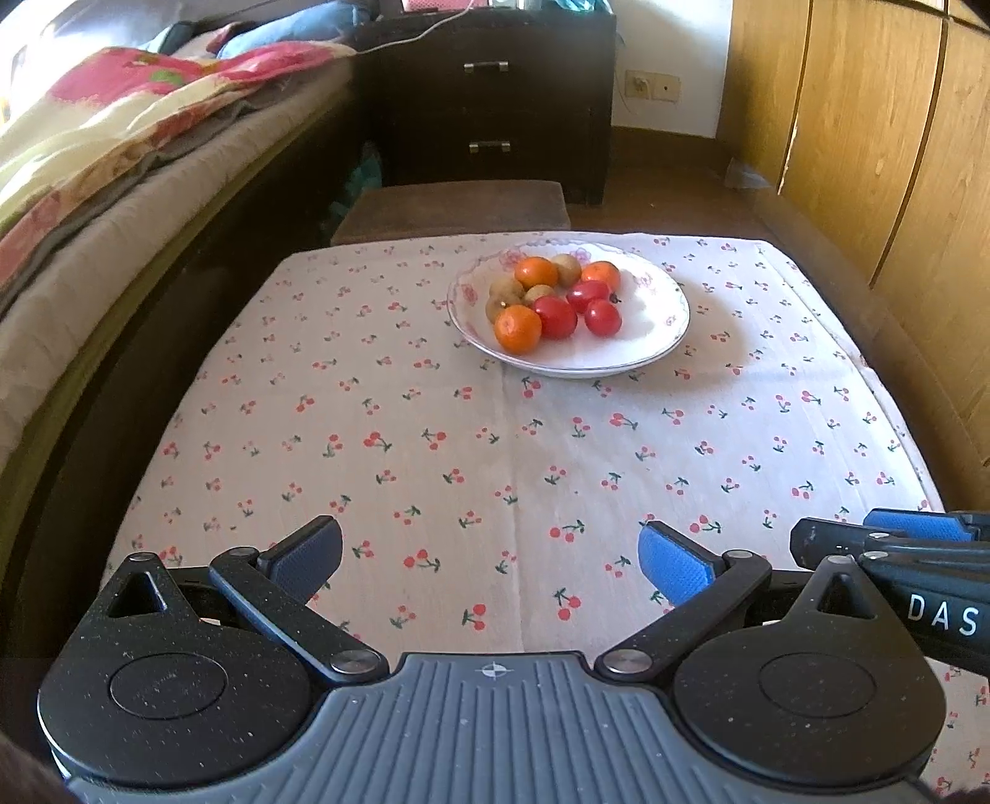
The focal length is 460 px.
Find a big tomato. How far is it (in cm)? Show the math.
Location: (555, 317)
Edge pixels: (549, 295), (564, 339)
Apparent span = √((564 - 549)² + (339 - 295)²) = 46 px
True span ≈ 3.5 cm
Distance from the camera = focal length × true span / apparent span = 460 × 3.5 / 46 = 35.0 cm
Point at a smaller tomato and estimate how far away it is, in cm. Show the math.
Location: (602, 317)
Edge pixels: (587, 304), (616, 332)
Apparent span = √((616 - 587)² + (332 - 304)²) = 40 px
True span ≈ 3.0 cm
Distance from the camera = focal length × true span / apparent span = 460 × 3.0 / 40 = 34.5 cm
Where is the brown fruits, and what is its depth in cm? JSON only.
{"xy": [506, 288], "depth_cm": 35.3}
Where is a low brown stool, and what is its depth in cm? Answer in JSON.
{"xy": [458, 208], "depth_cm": 52.0}
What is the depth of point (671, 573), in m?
0.113
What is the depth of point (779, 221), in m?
0.943
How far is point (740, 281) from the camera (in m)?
0.401
